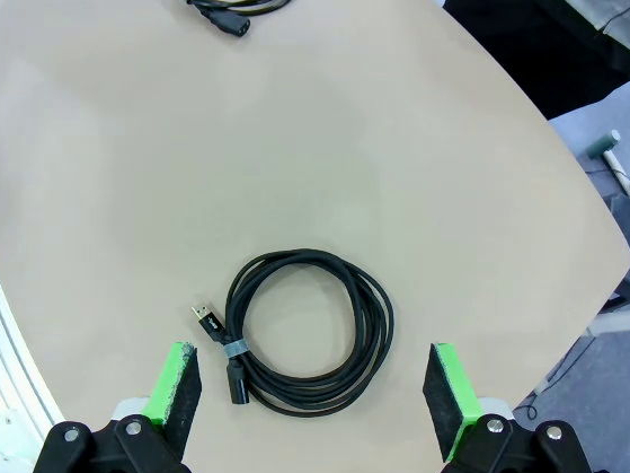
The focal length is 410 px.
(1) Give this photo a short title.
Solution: Coiled black cable between gripper fingers
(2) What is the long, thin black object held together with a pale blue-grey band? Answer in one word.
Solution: Cable
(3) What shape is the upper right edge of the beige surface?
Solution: It is a smooth outward curve.
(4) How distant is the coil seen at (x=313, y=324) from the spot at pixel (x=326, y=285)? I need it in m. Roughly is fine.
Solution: 0.04m.
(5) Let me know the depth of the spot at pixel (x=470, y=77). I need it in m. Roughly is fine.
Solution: 0.42m.
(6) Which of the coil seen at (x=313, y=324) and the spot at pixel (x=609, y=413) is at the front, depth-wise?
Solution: The coil seen at (x=313, y=324).
